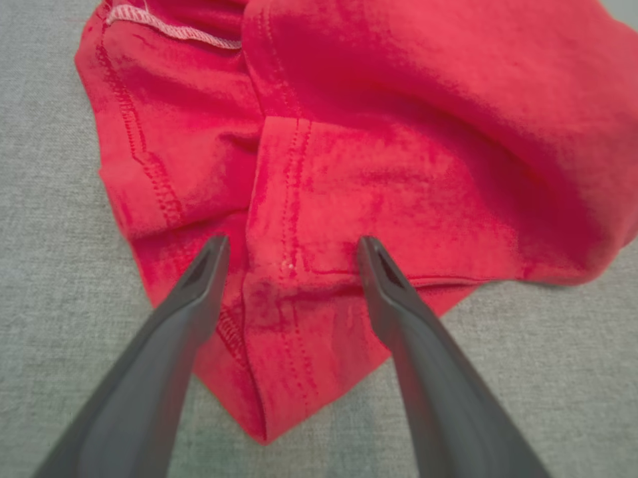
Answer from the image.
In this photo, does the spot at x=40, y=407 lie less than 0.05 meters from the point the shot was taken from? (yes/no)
No

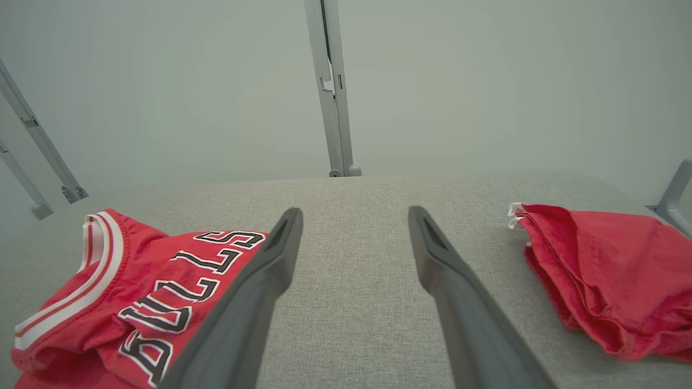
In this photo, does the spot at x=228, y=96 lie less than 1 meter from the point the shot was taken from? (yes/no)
Yes

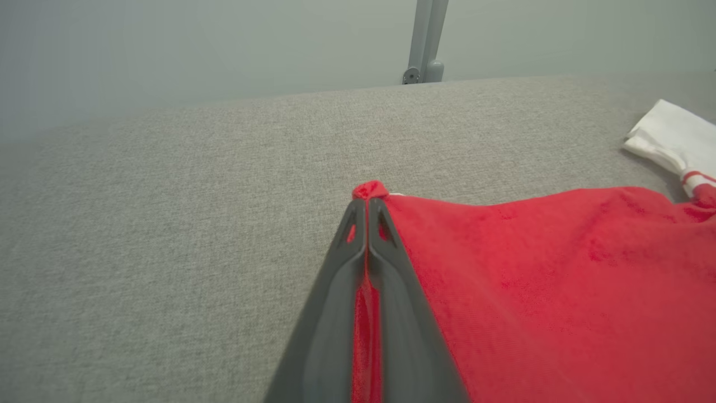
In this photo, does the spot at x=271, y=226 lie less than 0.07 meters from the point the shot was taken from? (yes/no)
No

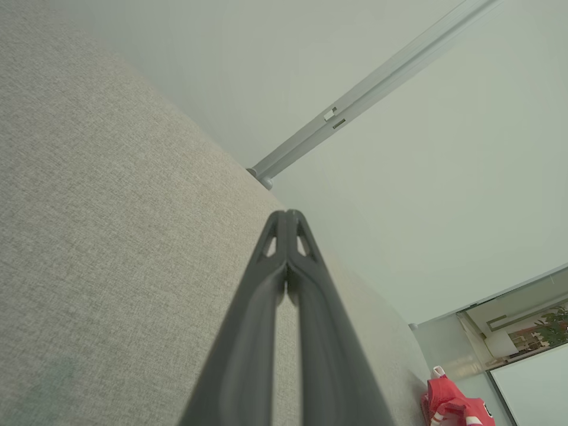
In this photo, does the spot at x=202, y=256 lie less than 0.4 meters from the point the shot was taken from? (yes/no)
Yes

